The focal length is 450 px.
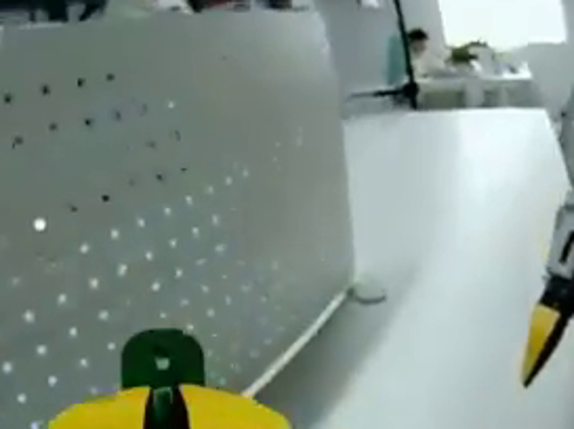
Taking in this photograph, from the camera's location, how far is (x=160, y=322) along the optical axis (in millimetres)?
329

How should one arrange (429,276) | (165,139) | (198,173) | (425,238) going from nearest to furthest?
(165,139) → (198,173) → (429,276) → (425,238)

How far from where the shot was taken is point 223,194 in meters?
0.379

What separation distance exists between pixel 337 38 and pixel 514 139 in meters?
4.125

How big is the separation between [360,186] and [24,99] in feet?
3.093

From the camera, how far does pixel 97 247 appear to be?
0.273m

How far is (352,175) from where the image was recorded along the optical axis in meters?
1.195

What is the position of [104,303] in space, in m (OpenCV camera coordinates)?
(-0.121, 0.063, 0.281)

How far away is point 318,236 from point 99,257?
30.6 centimetres

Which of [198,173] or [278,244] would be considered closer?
[198,173]

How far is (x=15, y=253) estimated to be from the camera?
8.75 inches

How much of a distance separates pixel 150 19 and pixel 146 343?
0.257 m

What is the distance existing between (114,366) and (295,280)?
24.8 centimetres

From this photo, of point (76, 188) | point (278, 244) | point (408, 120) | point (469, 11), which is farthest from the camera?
point (469, 11)

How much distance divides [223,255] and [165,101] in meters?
0.144

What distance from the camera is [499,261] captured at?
644 mm

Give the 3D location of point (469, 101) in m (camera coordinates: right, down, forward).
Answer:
(1.506, -0.830, 3.282)

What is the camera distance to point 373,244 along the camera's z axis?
775 millimetres

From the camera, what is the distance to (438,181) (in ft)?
3.409

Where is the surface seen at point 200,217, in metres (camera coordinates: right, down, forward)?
(-0.070, 0.003, 0.357)

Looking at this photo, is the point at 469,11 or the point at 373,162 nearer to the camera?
the point at 373,162

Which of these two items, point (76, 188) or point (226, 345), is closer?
point (76, 188)

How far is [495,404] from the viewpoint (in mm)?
384
